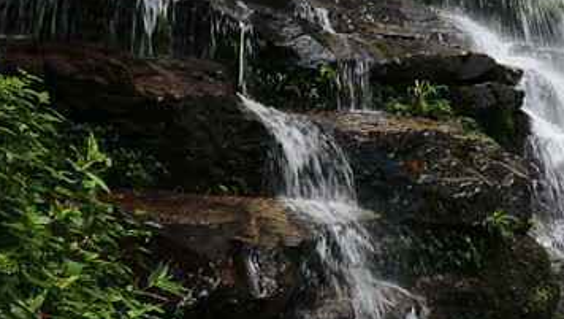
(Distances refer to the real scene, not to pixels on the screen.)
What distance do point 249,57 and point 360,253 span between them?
7.44 feet

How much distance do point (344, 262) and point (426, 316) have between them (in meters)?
0.73

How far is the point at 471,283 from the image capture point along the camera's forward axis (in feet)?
23.1

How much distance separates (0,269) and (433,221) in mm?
4395

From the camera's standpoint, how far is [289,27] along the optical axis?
8.52 metres

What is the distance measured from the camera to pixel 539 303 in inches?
273

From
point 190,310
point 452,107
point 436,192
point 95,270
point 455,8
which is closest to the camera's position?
point 95,270

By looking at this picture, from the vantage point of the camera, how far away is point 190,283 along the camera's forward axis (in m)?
5.76

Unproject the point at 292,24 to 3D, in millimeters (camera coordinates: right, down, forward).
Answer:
(94, -1185, 8572)

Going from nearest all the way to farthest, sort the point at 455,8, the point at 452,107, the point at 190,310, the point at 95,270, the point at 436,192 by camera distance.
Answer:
1. the point at 95,270
2. the point at 190,310
3. the point at 436,192
4. the point at 452,107
5. the point at 455,8

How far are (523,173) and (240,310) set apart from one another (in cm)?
277

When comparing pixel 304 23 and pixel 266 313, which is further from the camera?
pixel 304 23

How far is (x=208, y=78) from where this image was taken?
7392 mm

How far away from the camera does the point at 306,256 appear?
6.39 metres

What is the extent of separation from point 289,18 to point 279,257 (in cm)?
319

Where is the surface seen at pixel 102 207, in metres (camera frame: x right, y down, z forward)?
(-0.73, 0.19, 4.18)

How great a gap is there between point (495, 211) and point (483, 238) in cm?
22

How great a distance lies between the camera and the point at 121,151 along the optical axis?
6889mm

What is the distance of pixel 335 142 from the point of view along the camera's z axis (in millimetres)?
7412

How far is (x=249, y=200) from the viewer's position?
6.76 meters

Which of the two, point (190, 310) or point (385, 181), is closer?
point (190, 310)

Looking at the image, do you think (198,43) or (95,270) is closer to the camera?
(95,270)

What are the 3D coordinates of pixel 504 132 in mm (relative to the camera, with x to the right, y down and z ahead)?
(2033, -242, 8723)
